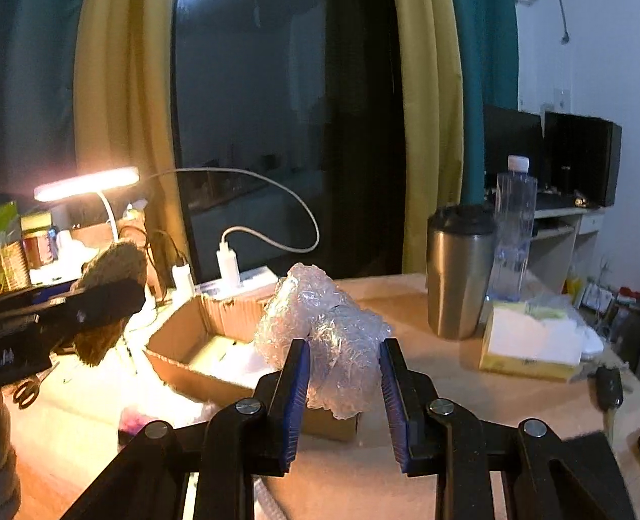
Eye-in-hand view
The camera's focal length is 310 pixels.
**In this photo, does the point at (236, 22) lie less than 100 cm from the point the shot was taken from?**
yes

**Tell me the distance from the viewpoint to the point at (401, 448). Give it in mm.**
About 67 mm.

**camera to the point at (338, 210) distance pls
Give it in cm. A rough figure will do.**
Depth: 100 cm.

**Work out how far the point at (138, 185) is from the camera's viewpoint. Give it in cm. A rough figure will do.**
It's about 55 cm away.

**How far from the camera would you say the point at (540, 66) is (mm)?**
1273 mm.

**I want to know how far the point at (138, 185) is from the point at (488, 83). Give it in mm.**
approx 1395 mm

